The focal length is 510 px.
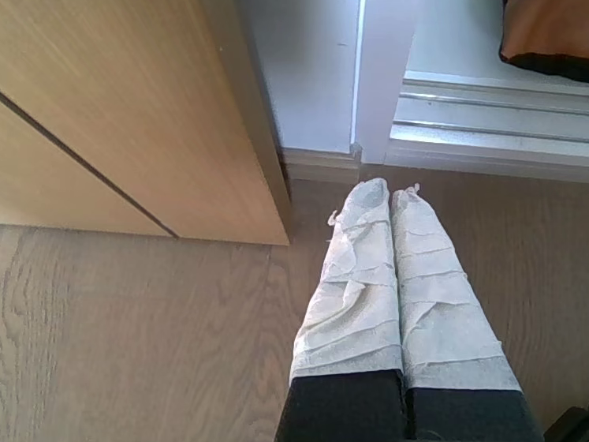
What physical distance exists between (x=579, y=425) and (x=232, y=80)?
401 mm

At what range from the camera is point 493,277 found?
70.4 cm

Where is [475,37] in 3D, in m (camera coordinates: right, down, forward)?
(0.258, -0.262, 0.716)

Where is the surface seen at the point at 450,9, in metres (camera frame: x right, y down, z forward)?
(0.226, -0.305, 0.725)

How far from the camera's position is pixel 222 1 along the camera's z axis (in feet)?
0.900

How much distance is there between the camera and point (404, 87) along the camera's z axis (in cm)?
71.5

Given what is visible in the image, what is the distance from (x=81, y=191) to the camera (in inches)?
21.73

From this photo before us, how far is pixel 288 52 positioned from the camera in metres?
0.481

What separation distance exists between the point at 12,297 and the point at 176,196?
14.05 inches

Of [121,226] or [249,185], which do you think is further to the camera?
[121,226]

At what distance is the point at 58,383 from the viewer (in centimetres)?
70.4

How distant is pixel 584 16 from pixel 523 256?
0.321 meters

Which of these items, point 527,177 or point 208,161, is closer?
point 208,161

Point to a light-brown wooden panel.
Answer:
[35,73]

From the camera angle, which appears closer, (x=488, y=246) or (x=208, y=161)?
(x=208, y=161)

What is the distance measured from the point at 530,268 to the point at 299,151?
0.364 meters

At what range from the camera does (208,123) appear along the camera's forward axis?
1.186 ft

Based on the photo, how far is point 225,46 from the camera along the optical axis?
0.289 m
